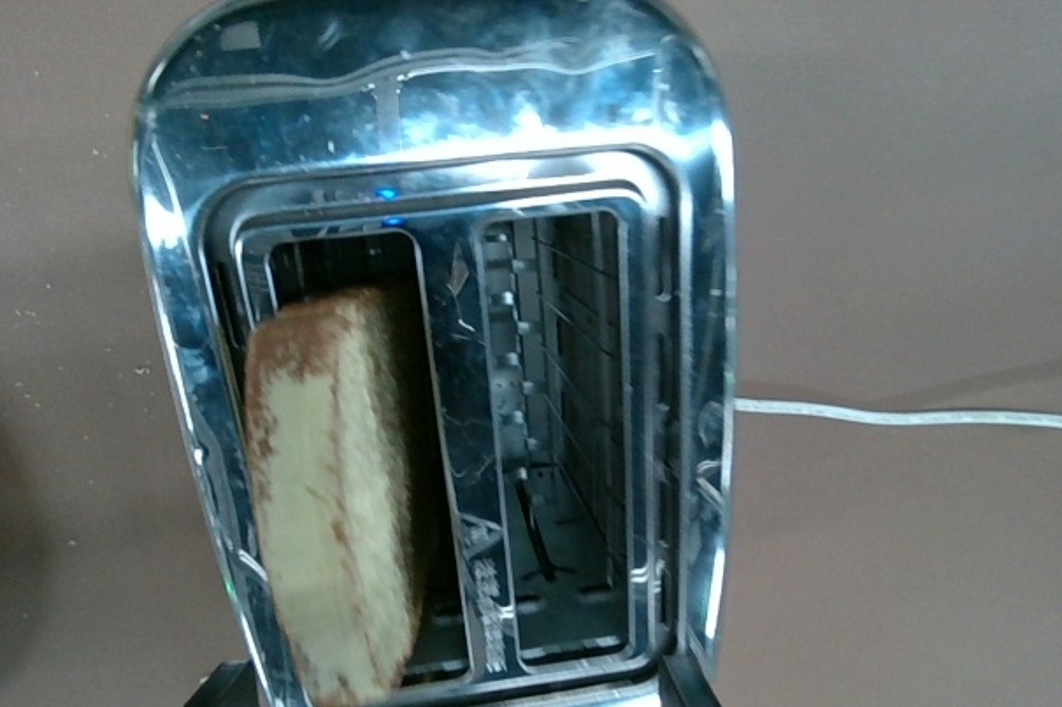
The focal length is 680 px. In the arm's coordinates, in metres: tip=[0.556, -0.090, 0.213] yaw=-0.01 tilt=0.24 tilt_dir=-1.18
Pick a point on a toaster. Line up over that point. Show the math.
Toaster: at (441, 104)
Where the gripper would land: (453, 582)
Gap right in the image: about 0.002 m
Gap up in the image: about 0.128 m
Image right, in the arm's axes = (cos(yaw), sin(yaw)) = (cos(-0.01), sin(-0.01)) = (1.000, -0.010)
Image up, in the arm's axes = (-sin(yaw), cos(yaw)) = (0.010, 1.000)
Move = gap right * image right + gap up * image up = 0.002 * (1.000, -0.010) + 0.128 * (0.010, 1.000) = (0.003, 0.128) m
New position = tip + move = (0.556, -0.090) + (0.003, 0.128) = (0.559, 0.038) m
Length of the move = sqrt(0.003^2 + 0.128^2) = 0.128 m
Lined up before the move (within 0.02 m)? 0.128 >= 0.02, so no
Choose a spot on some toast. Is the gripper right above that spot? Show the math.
Toast: at (341, 502)
Where the gripper would land: (453, 582)
Gap right in the image: about -0.025 m
Gap up in the image: about 0.044 m
Image right, in the arm's axes = (cos(yaw), sin(yaw)) = (cos(-0.01), sin(-0.01)) = (1.000, -0.010)
Image up, in the arm's axes = (-sin(yaw), cos(yaw)) = (0.010, 1.000)
Move = gap right * image right + gap up * image up = -0.025 * (1.000, -0.010) + 0.044 * (0.010, 1.000) = (-0.025, 0.044) m
New position = tip + move = (0.556, -0.090) + (-0.025, 0.044) = (0.531, -0.046) m
Length of the move = sqrt((-0.025)^2 + 0.044^2) = 0.051 m
Lined up (within 0.02 m)? 0.051 >= 0.02, so no
